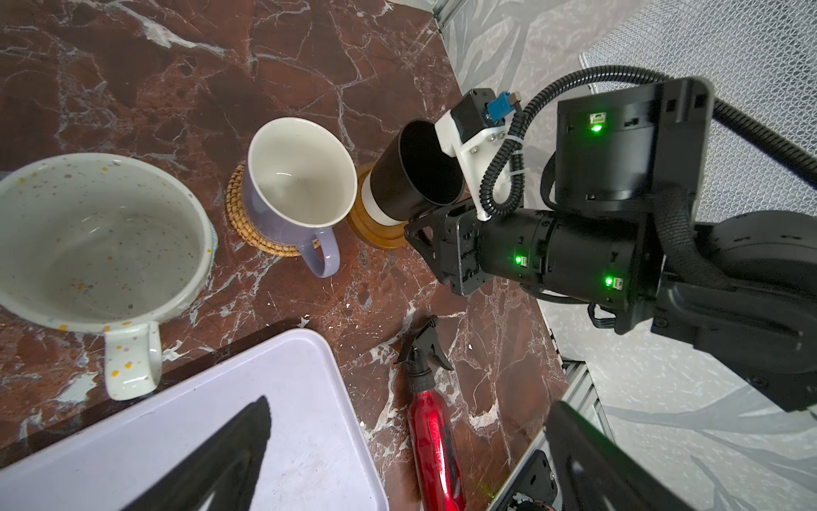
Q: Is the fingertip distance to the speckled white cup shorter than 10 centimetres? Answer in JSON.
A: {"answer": false}
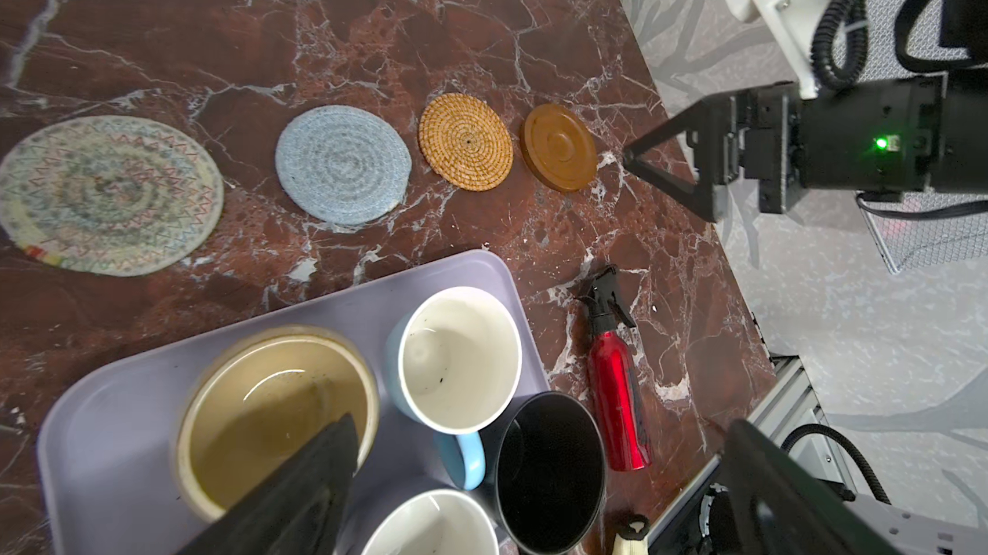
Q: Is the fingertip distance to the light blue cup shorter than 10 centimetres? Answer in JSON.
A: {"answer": false}
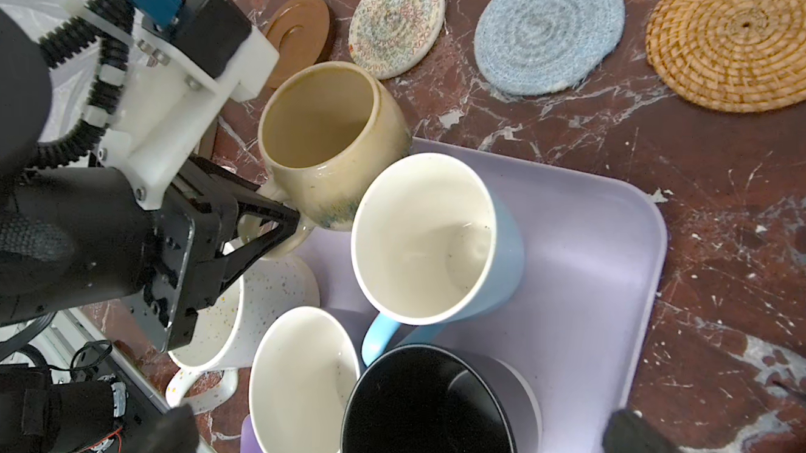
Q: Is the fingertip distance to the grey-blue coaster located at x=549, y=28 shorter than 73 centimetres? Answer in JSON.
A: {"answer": true}
